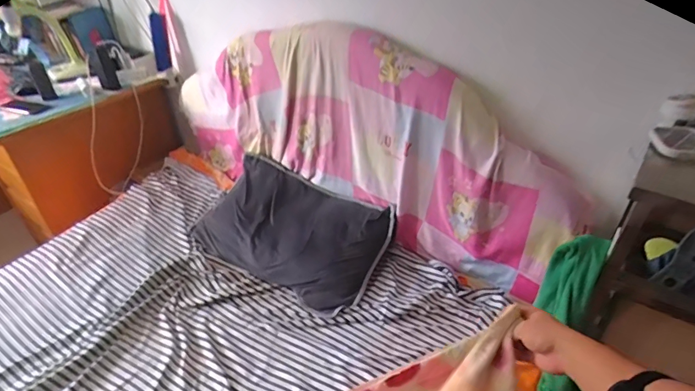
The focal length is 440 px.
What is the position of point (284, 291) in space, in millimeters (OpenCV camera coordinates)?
(-183, 278, 1279)

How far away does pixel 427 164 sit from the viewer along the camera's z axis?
3.783 ft

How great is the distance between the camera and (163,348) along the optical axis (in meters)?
1.149

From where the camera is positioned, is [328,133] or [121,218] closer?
[328,133]

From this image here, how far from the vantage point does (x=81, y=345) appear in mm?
1159

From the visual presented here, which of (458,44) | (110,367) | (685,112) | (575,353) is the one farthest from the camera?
(110,367)

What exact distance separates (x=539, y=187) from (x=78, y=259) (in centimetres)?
136.7

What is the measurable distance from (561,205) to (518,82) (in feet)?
1.442

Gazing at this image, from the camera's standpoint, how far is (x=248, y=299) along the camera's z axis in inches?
49.73

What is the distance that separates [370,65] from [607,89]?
1.920ft

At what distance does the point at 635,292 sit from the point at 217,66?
128.8 cm

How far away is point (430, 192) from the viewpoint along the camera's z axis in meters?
1.199

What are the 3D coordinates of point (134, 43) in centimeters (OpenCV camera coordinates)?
(-84.9, -60.6, 179.5)

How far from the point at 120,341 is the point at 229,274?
32.9 centimetres

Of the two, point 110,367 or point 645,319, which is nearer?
point 645,319

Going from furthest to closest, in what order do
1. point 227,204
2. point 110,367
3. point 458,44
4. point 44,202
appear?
point 44,202
point 227,204
point 110,367
point 458,44

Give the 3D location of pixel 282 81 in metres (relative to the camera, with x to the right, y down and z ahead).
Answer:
(-0.192, -0.336, 1.310)

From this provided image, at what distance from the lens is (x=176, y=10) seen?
5.229 ft

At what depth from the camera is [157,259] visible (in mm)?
1399

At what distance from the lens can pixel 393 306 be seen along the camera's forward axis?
1.186 meters

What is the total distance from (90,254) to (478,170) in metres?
1.211

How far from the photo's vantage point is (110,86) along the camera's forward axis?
164.5 centimetres

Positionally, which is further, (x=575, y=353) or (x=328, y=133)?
(x=328, y=133)
